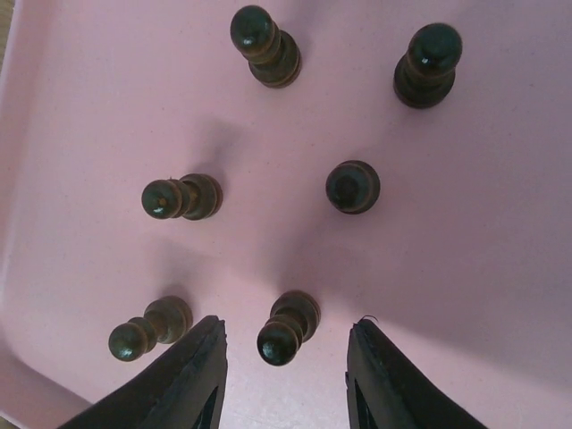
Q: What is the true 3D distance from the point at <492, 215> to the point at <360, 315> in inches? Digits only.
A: 1.9
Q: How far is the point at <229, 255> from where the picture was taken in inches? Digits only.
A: 4.6
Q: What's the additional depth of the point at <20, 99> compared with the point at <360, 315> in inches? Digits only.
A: 0.8
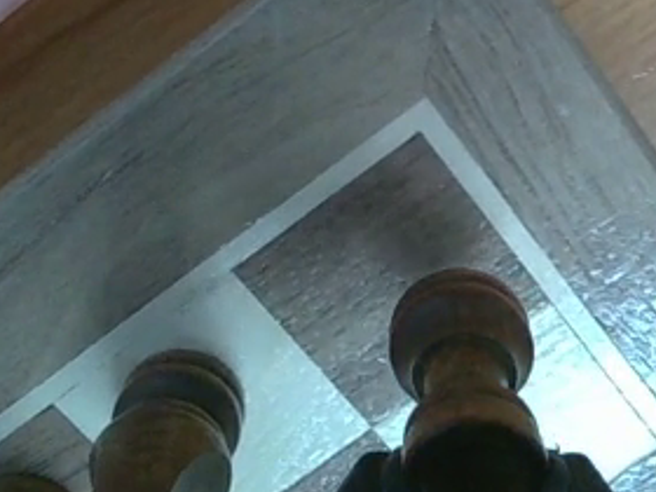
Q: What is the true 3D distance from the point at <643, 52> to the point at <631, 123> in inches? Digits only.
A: 1.0
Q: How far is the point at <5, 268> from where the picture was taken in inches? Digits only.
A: 4.9
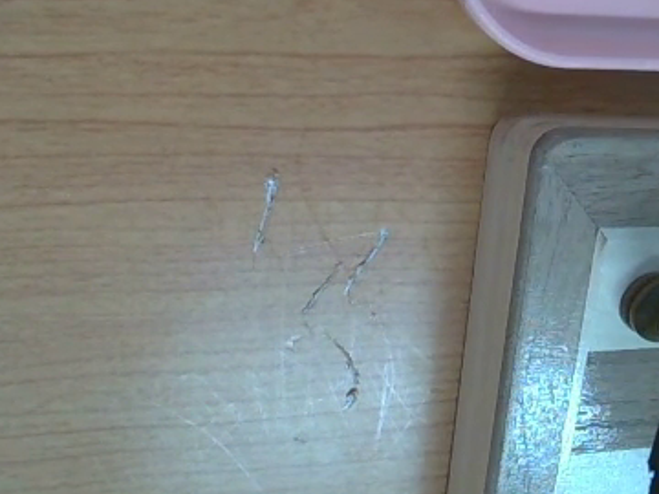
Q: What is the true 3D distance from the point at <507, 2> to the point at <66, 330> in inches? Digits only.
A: 5.3
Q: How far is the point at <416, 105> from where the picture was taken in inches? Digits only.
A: 7.0
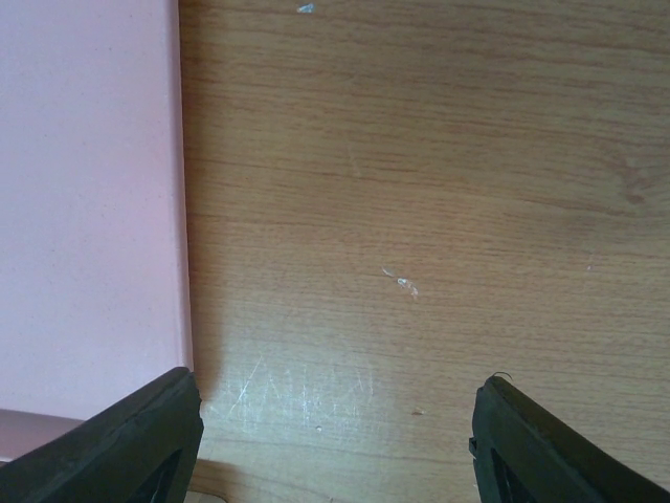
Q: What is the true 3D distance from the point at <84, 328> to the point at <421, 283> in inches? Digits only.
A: 4.7
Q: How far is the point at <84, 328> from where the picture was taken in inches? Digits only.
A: 5.8
